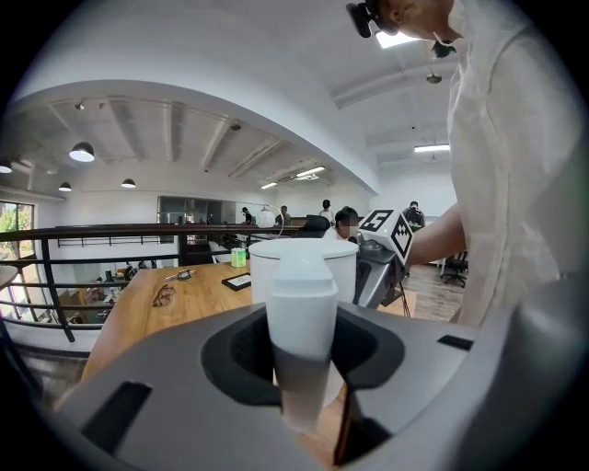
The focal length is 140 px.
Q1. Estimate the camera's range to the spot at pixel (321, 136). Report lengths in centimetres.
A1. I'd estimate 182.9 centimetres.

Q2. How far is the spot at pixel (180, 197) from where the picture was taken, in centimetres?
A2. It's 454.3 centimetres away.

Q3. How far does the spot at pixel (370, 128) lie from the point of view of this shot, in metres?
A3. That's 2.584 metres.

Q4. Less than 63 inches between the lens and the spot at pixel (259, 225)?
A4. yes

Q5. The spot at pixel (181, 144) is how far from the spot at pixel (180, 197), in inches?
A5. Approximately 82.9 inches.

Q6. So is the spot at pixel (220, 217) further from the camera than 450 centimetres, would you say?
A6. yes

